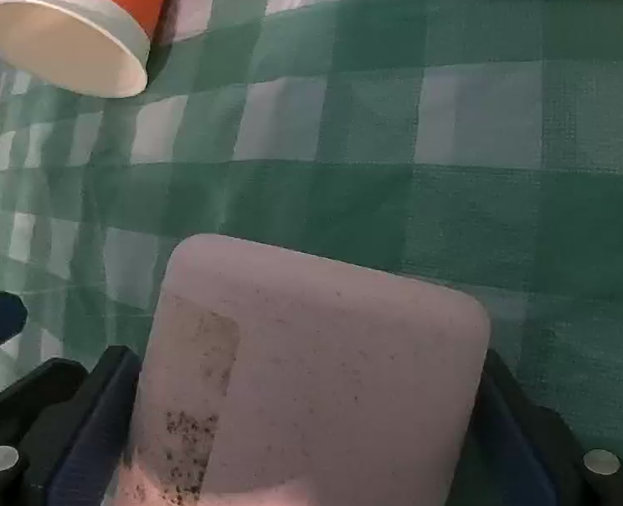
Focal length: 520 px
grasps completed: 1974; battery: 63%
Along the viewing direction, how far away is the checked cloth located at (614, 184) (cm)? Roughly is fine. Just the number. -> 11
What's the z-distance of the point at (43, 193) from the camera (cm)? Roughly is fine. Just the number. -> 27
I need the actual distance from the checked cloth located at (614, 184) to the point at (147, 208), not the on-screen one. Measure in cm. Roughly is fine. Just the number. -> 17
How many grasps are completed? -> 1974 grasps have been completed.
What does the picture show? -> A gripper holds a pale, rounded block-like object with dark specks above a checked cloth, with a cup lying nearby.
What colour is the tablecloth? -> The tablecloth is green and white.
